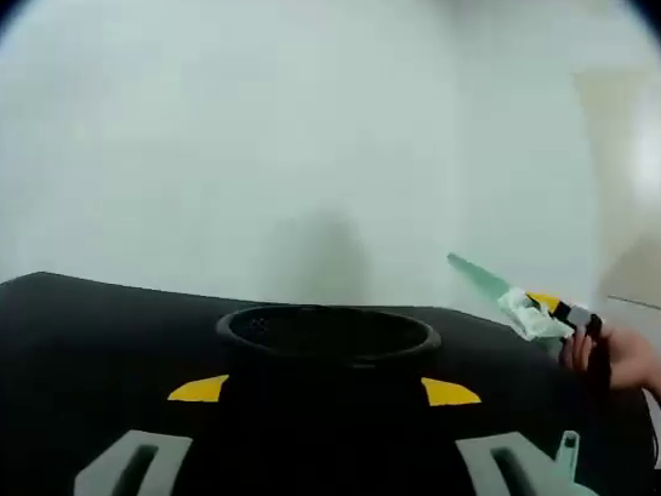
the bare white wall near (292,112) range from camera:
21.1 inches.
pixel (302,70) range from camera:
20.9 inches.
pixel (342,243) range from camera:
25.0 inches.
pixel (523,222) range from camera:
25.1 inches.
